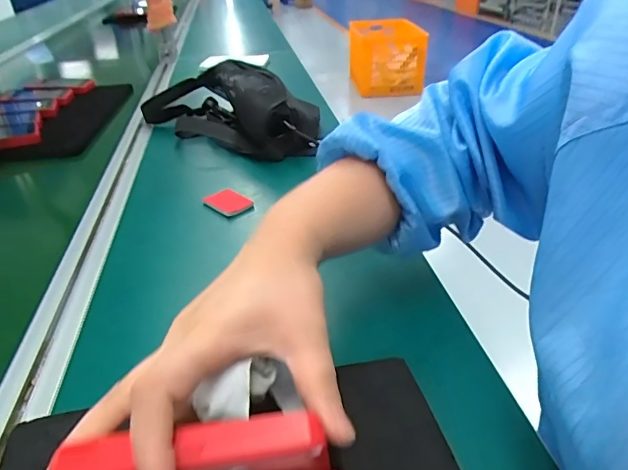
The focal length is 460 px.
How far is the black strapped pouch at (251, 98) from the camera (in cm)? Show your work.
Endpoints: (141, 104), (316, 152)
Actual span ≈ 27.1 cm
Apparent span = √((316 - 141)² + (152 - 104)²) = 181 px
Depth = focal length · actual span / apparent span = 460 · 27.1 / 181 = 68.9 cm
